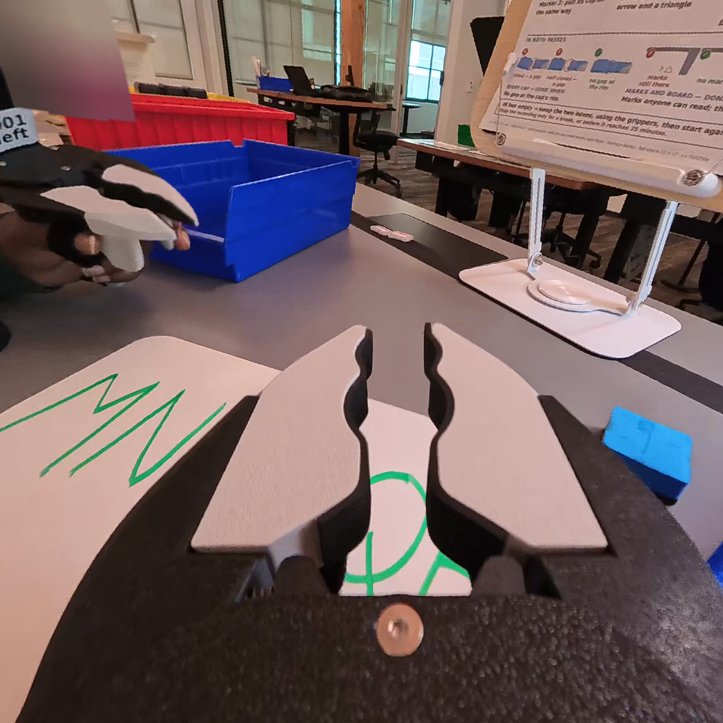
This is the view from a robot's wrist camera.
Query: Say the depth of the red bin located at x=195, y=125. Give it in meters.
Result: ~0.801 metres
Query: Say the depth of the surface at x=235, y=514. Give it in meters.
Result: ~0.071 metres
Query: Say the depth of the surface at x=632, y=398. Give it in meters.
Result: ~0.301 metres
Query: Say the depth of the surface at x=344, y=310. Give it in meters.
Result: ~0.405 metres
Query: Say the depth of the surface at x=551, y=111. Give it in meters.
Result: ~0.368 metres
